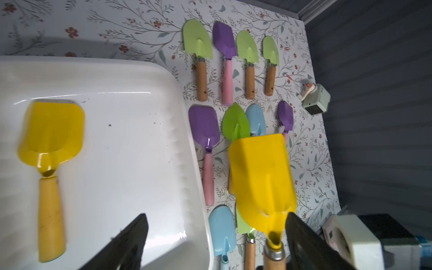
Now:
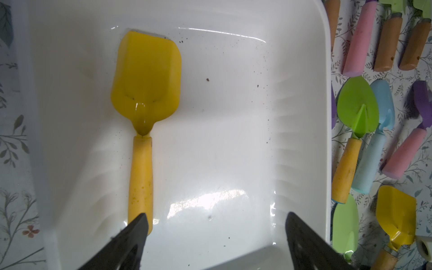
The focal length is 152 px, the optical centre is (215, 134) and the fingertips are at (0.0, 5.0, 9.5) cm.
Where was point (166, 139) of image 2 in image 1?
[74, 175]
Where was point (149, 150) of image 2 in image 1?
[55, 186]
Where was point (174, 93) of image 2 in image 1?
[75, 140]
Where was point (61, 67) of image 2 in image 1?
out of view
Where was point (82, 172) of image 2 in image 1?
out of view
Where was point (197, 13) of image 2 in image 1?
[89, 82]
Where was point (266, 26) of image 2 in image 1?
[149, 84]
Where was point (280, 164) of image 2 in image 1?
[181, 176]
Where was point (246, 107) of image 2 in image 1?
[147, 139]
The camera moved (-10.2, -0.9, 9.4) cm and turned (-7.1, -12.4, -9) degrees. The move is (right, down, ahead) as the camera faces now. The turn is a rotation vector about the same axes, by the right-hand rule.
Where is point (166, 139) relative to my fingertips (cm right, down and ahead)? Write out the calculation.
Match in image 1: (74, 175)
Lens distortion: small
With the camera's turn undone = (74, 175) rotated by (7.1, 12.4, 9) degrees = (125, 134)
Disparity in x = 125 − 166 = -41 px
Pixels from centre = 125 − 215 = -90 px
Depth = (focal length × move right − pixels from centre × move ahead) ÷ disparity = (152 × (-10.2) − (-90) × 9.4) ÷ (-41) = (-1550.4 − (-846)) ÷ (-41) = -704.4 ÷ (-41) = 17.2 cm
Right of the camera = (x − centre x) × depth ÷ focal length = (166 − 215) × 17.2 ÷ 152 = -5.5 cm
Down from the camera = (y − centre y) × depth ÷ focal length = (139 − 134) × 17.2 ÷ 152 = 0.6 cm
Offset = (right, down, depth) − fingertips = (-5.5, 0.6, 17.2) − (0.0, 5.0, 9.5) = (-5.5, -4.4, 7.7) cm
Between the fingers? no
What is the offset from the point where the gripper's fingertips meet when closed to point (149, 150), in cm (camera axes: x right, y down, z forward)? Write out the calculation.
Match in image 1: (55, 186)
Lens distortion: small
With the camera's turn undone = (55, 186) rotated by (7.1, 12.4, 9) degrees = (111, 141)
Disparity in x = 111 − 149 = -38 px
Pixels from centre = 111 − 215 = -104 px
Depth = (focal length × move right − pixels from centre × move ahead) ÷ disparity = (152 × (-10.2) − (-104) × 9.4) ÷ (-38) = (-1550.4 − (-977.6)) ÷ (-38) = -572.8 ÷ (-38) = 15.1 cm
Right of the camera = (x − centre x) × depth ÷ focal length = (149 − 215) × 15.1 ÷ 152 = -6.6 cm
Down from the camera = (y − centre y) × depth ÷ focal length = (150 − 134) × 15.1 ÷ 152 = 1.6 cm
Offset = (right, down, depth) − fingertips = (-6.6, 1.6, 15.1) − (0.0, 5.0, 9.5) = (-6.6, -3.4, 5.6) cm
Between the fingers? no
